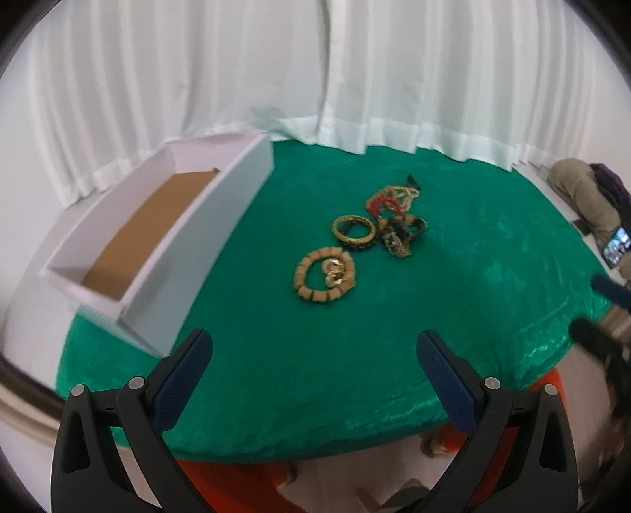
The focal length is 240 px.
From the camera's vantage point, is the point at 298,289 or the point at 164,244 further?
the point at 298,289

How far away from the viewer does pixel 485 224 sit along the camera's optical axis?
414 millimetres

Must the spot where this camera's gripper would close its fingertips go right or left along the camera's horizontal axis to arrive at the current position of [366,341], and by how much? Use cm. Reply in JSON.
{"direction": "right", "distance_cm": 6.2}

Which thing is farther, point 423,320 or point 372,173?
point 372,173

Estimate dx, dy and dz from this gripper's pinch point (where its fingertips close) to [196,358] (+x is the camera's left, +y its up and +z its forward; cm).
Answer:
(4.9, -0.6, -4.2)

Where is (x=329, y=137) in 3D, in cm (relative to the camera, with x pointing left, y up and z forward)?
(-4.8, 36.3, 65.2)

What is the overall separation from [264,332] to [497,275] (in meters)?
0.373

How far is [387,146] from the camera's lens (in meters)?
0.670

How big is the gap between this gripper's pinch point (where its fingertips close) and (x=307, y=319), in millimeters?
166

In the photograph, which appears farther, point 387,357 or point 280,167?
point 280,167

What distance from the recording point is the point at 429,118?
606 mm

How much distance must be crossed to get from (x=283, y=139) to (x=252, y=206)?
350 mm

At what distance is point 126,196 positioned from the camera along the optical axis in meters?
0.435

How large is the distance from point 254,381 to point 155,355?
0.136 metres

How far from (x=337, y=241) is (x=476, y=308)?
0.238 meters

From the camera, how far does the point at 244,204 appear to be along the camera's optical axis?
0.445 m

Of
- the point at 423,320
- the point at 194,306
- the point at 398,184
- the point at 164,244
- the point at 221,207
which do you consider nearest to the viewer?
the point at 164,244

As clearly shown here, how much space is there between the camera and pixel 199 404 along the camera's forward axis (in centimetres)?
21.4

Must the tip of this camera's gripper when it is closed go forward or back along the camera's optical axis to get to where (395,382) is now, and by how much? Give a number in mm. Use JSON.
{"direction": "forward", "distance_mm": 97}

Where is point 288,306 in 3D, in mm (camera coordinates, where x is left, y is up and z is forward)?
(31, -57, 306)

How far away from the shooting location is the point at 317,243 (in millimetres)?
385

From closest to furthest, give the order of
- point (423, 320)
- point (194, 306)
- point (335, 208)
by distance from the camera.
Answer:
point (423, 320), point (194, 306), point (335, 208)

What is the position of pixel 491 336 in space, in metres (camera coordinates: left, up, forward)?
(-0.236, -0.099, 0.248)

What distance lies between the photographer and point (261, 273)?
1.134 ft

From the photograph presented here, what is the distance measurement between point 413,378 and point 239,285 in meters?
0.255

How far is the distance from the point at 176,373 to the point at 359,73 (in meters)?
0.687

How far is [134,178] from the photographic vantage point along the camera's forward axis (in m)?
0.446
